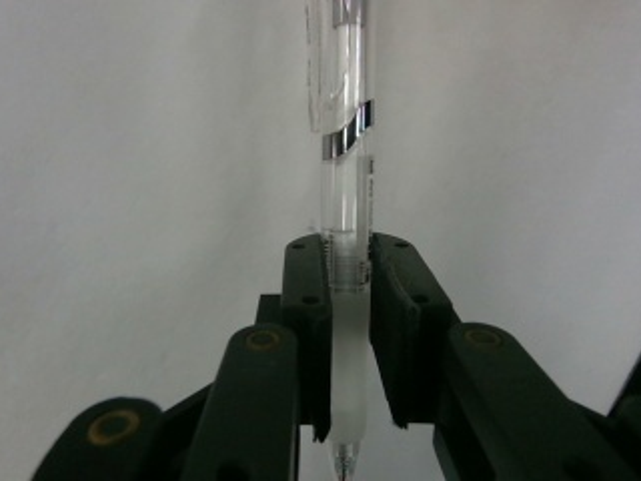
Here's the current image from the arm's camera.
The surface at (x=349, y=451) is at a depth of 3.9 in.
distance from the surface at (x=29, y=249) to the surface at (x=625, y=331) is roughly 7.7 in
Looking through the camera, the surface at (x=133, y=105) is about 5.1 in away.
